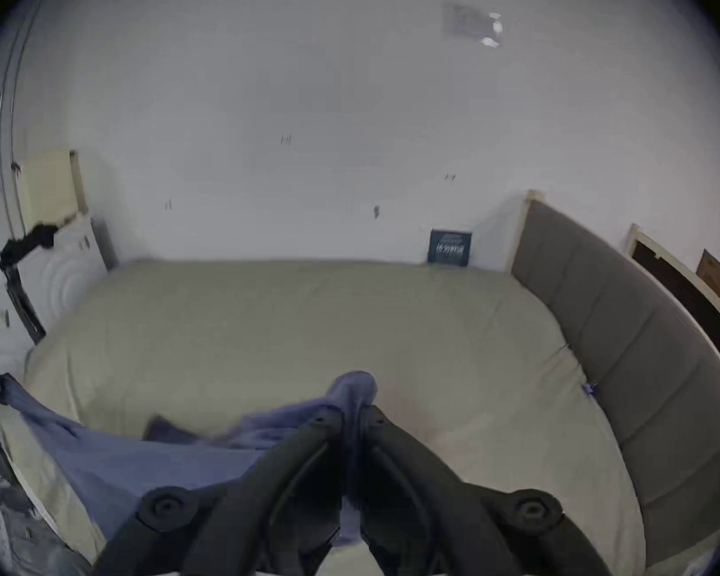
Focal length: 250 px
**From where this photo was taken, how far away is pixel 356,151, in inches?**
32.8 inches.

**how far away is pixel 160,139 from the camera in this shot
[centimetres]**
76.8 centimetres.

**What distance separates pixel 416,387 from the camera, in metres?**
0.489 metres.

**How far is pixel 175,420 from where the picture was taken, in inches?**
15.0 inches.

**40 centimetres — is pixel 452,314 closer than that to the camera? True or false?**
False.

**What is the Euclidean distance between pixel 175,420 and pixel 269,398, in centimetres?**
21.8 centimetres.

